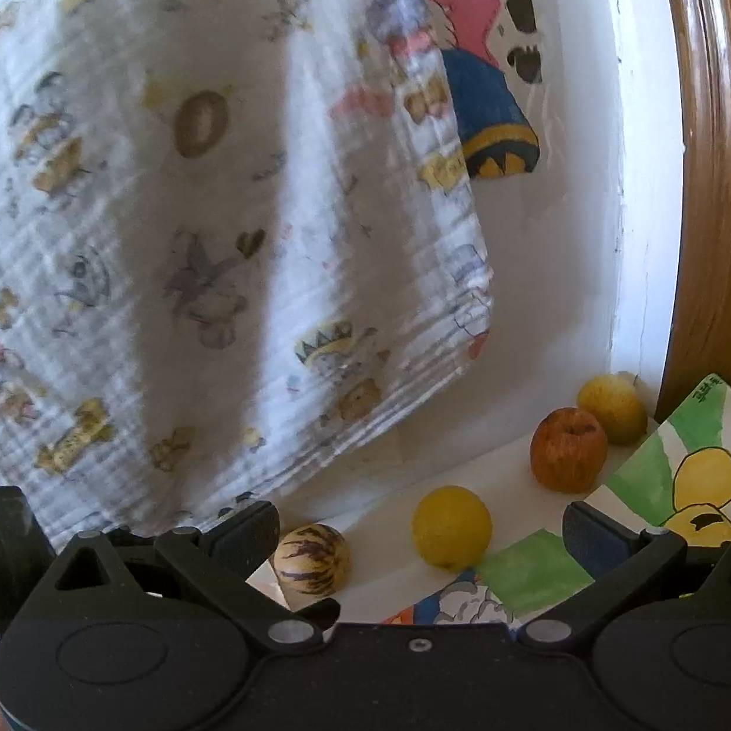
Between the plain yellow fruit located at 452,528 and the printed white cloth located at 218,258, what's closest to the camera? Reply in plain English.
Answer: Between the printed white cloth located at 218,258 and the plain yellow fruit located at 452,528, the nearer to the camera turns out to be the printed white cloth.
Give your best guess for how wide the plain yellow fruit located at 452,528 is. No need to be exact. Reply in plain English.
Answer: The real-world width of the plain yellow fruit located at 452,528 is close to 6 centimeters.
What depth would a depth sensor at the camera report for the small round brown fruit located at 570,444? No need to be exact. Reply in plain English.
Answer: The depth of the small round brown fruit located at 570,444 is 32 centimeters.
